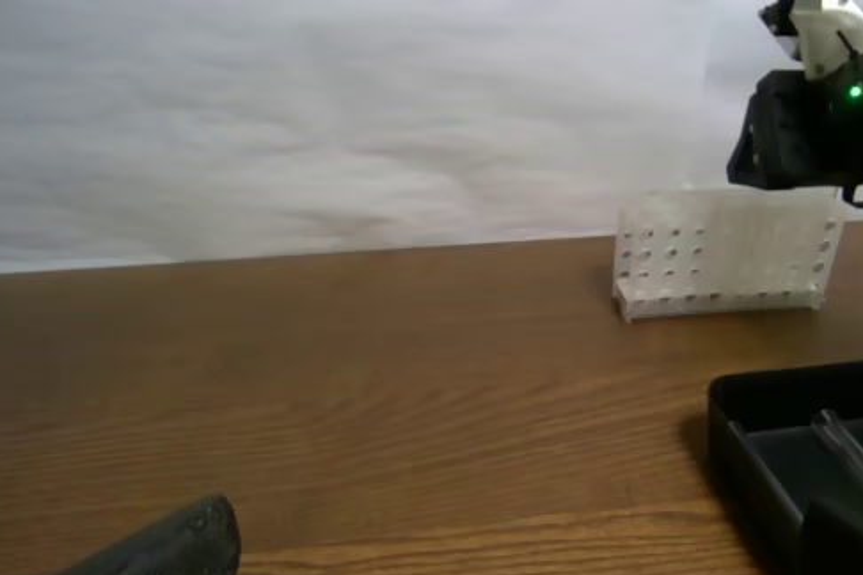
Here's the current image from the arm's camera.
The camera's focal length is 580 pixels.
The side offset from the fingertips to the white rack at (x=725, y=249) works out to 15.0 centimeters right.
The white rack has a depth from the camera of 47.6 centimeters.
